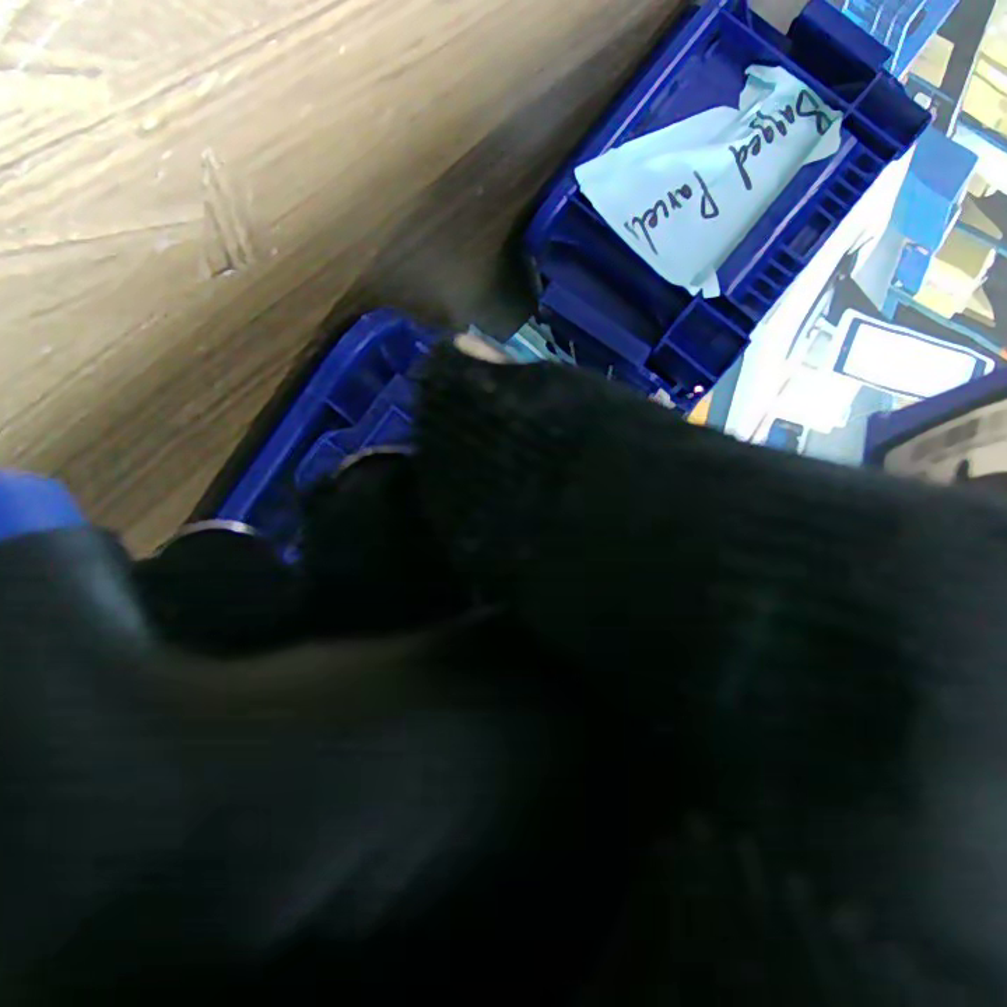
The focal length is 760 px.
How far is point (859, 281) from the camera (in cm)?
77.3
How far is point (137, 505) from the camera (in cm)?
28.5
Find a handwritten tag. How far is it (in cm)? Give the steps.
Location: (684, 186)
Opposite edges: (633, 248), (788, 73)
Size in the image = √((788 − 633)² + (248 − 73)²) = 234 px
True size ≈ 12.6 cm
Depth = focal length × true size ÷ size in the image = 760 × 12.6 ÷ 234 = 40.9 cm
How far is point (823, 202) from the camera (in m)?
0.402
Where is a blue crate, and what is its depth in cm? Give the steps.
Location: (646, 333)
Opposite edges: (614, 109), (804, 265)
Size in the image = √((804 − 614)² + (265 − 109)²) = 246 px
True size ≈ 13.0 cm
Depth = focal length × true size ÷ size in the image = 760 × 13.0 ÷ 246 = 40.2 cm
